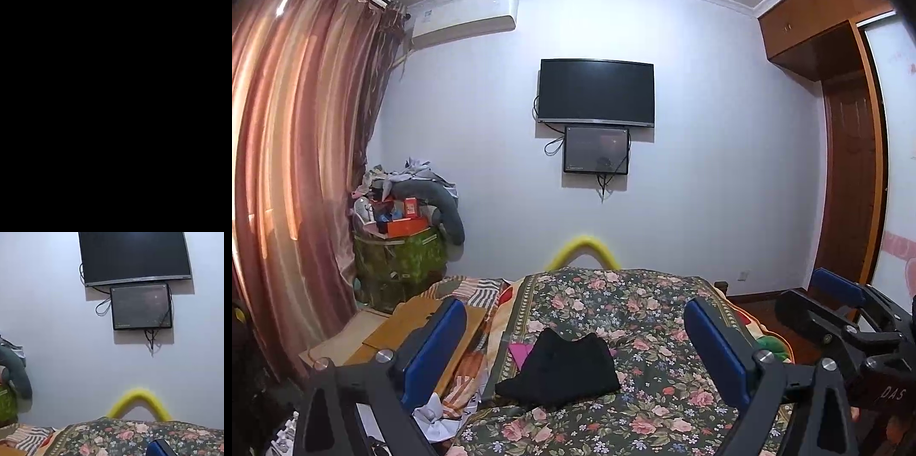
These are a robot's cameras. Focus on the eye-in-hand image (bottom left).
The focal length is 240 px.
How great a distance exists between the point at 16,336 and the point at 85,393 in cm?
72.2

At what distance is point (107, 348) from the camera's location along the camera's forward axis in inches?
66.40

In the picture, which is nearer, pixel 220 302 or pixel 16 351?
pixel 220 302

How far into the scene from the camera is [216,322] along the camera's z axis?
1519mm

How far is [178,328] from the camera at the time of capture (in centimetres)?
157.8

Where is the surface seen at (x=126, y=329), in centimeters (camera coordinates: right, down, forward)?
(9.5, -9.5, 159.6)

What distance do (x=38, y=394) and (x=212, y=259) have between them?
5.471 ft

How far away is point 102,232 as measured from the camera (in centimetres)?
155.7

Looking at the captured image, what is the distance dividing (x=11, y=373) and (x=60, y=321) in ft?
1.790

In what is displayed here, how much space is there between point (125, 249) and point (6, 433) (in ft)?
4.451

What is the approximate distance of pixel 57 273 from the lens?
1.714 meters

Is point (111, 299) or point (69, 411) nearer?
point (111, 299)

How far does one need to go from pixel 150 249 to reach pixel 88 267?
0.441 metres

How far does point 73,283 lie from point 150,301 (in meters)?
0.568

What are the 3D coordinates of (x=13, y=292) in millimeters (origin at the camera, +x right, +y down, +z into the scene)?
(-771, -437, 1798)

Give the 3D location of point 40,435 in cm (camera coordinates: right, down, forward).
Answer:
(-33.8, 45.1, 107.8)

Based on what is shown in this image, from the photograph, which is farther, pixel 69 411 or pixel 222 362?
pixel 69 411

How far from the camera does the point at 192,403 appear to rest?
1593mm

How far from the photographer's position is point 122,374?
1680mm

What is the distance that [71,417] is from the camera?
1.782 meters

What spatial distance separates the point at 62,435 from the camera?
0.927 meters
